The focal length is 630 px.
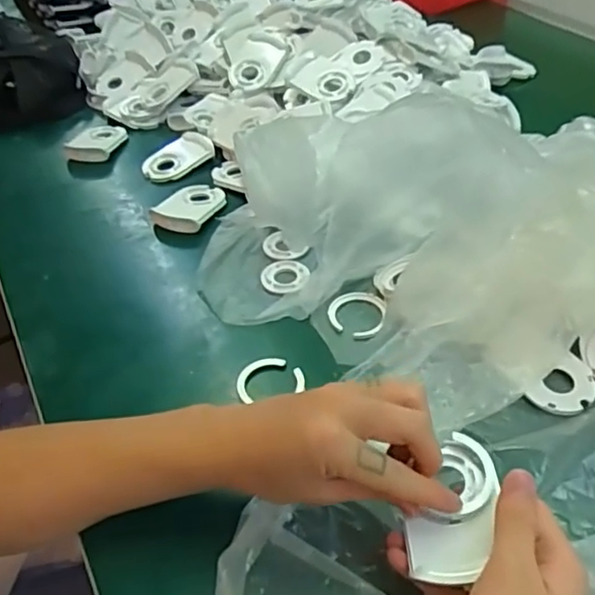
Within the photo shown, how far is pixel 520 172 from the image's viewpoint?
0.418 meters

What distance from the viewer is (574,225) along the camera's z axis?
432mm

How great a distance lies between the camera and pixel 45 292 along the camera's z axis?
0.585 m

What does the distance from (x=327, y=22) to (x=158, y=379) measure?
21.25 inches

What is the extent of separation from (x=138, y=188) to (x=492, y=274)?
1.396ft

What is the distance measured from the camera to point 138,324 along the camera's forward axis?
547 millimetres

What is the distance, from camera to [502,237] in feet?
1.493

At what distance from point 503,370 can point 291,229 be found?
0.207m

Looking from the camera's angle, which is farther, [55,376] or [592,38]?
[592,38]

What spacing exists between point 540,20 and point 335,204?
0.833 metres

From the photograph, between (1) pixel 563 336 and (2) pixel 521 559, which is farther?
(1) pixel 563 336

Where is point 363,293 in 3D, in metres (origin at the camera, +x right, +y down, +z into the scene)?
(0.059, -0.004, 0.556)

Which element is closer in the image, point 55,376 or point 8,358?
point 55,376

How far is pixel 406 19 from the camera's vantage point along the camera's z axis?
0.868 meters

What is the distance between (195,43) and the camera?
2.906ft

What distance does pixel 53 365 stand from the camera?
0.499m

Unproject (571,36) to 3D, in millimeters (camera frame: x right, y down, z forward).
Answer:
(499, -476, 1149)

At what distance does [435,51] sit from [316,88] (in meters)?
0.181

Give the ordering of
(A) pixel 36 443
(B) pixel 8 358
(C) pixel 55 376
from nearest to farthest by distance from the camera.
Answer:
(A) pixel 36 443, (C) pixel 55 376, (B) pixel 8 358

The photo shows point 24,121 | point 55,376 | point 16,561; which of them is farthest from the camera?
point 16,561

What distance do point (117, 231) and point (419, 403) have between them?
419 mm

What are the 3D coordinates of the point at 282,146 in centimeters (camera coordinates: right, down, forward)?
(-1.3, -13.2, 55.3)

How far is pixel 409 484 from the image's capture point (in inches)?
13.12
